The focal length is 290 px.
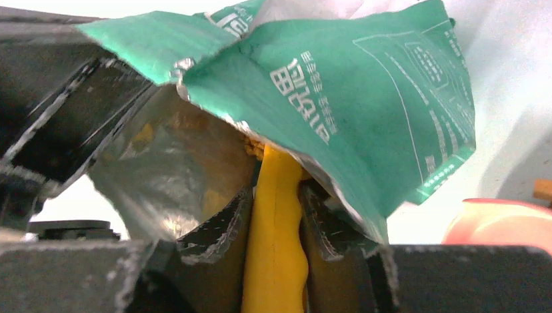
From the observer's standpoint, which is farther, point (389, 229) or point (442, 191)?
point (389, 229)

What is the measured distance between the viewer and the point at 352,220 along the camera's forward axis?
9.6cm

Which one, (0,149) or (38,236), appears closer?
(0,149)

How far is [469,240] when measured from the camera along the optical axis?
265 millimetres

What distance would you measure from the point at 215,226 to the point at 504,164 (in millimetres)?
308

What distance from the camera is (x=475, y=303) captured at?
30 mm

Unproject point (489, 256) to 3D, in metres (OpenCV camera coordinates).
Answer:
(0.025, 0.012, 0.033)

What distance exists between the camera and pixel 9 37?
92mm

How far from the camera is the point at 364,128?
13.2 cm

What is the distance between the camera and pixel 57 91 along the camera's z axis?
0.105 meters

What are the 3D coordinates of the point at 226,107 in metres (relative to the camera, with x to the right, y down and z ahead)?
(-0.015, -0.014, 0.085)

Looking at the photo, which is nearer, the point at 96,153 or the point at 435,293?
the point at 435,293

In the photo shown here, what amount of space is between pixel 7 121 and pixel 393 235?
1.325 feet

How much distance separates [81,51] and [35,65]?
0.015 metres

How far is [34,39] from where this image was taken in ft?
0.313

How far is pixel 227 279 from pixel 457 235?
0.883ft

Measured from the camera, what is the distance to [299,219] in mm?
113

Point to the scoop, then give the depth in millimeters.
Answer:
(276,237), 102 millimeters
